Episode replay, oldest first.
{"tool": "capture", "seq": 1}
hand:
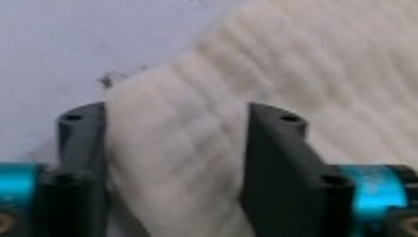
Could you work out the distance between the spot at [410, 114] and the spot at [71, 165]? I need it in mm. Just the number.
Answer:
92
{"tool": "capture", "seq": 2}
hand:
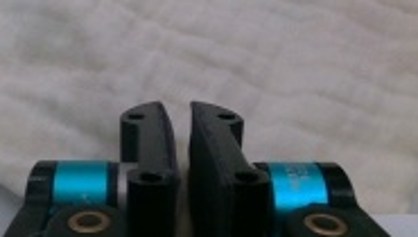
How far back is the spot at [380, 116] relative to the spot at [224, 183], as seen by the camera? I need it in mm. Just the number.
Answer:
57
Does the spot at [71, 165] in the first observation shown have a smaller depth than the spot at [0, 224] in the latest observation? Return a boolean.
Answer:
true
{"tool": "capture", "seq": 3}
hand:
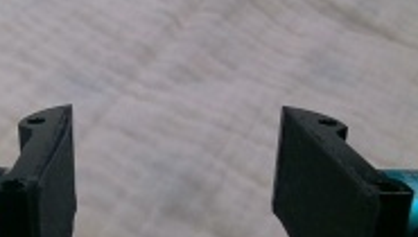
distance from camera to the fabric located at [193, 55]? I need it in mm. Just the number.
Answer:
199
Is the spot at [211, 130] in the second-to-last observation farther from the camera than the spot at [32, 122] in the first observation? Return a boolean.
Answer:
false
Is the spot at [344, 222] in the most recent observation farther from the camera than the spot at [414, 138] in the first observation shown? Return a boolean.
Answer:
false
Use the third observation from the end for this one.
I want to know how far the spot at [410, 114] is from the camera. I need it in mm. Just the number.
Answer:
130
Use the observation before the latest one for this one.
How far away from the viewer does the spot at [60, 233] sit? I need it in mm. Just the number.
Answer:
64
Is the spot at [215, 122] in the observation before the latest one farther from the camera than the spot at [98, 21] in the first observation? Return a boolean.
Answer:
false
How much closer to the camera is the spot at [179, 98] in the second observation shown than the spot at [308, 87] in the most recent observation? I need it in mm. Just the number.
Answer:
80
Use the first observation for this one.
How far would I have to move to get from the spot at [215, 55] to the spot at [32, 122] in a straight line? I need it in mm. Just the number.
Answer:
45
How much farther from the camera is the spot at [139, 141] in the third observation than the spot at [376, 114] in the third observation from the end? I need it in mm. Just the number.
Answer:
58
